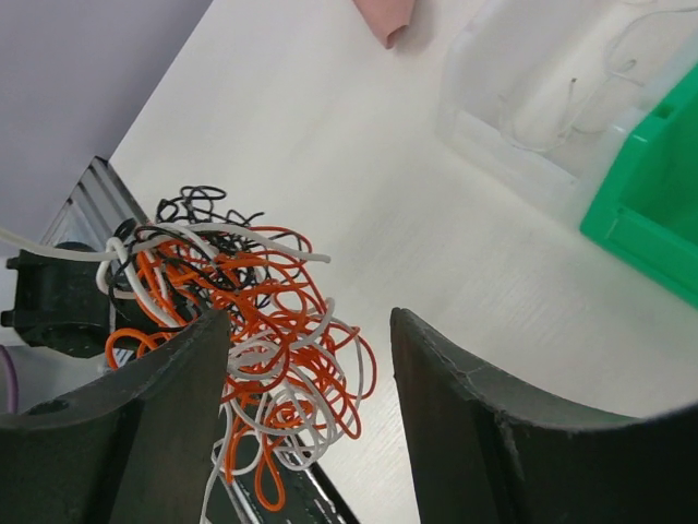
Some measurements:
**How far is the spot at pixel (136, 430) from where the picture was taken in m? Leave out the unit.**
0.070

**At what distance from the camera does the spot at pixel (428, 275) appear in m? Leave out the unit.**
0.353

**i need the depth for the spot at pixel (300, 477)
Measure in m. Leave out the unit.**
0.360

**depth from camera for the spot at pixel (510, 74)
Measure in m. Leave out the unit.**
0.338

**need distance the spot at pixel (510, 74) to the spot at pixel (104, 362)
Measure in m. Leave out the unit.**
0.494

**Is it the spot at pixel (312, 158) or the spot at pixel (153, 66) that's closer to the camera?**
spot at pixel (312, 158)

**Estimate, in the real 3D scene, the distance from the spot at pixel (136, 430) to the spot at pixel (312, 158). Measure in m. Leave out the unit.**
0.387

